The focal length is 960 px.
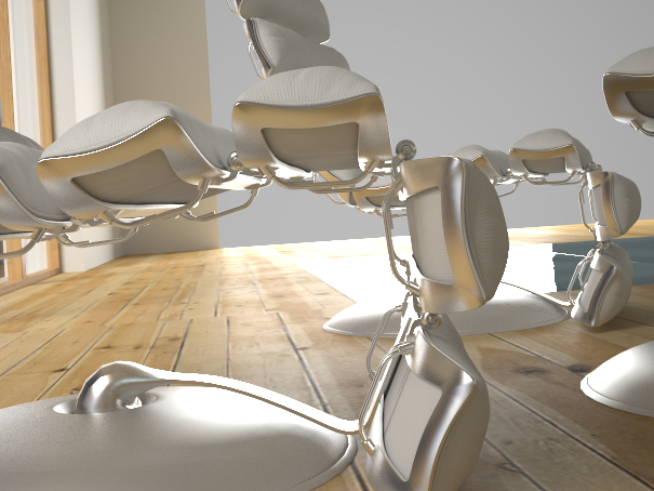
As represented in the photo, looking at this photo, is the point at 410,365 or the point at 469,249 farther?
the point at 410,365

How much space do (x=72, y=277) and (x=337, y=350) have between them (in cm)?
327

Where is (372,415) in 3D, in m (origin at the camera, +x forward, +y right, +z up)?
(1.03, 0.05, -0.18)

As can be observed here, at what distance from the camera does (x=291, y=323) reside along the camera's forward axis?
226cm

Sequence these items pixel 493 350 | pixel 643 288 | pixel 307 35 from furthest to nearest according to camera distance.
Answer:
pixel 643 288 → pixel 307 35 → pixel 493 350

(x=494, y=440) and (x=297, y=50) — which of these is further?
(x=297, y=50)

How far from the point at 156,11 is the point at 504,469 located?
691 centimetres

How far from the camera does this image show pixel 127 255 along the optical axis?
23.7ft

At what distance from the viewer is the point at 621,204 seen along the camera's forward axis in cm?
176

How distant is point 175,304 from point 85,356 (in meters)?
1.01

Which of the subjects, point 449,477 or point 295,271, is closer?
point 449,477

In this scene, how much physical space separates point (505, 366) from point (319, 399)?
1.10 ft

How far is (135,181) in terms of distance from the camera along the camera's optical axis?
83 cm

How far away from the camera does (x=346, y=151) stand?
85 cm

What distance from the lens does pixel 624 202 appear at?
5.77 ft

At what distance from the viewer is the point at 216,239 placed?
7.49 metres

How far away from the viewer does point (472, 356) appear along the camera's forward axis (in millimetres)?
1626

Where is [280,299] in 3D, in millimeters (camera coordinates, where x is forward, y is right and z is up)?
(2902, -139, -160)

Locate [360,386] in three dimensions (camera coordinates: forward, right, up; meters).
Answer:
(1.42, 0.05, -0.21)

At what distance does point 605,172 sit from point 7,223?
1.22 m

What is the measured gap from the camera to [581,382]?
1.34 metres

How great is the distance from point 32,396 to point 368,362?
60 centimetres

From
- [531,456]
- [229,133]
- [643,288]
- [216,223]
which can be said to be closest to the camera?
[531,456]
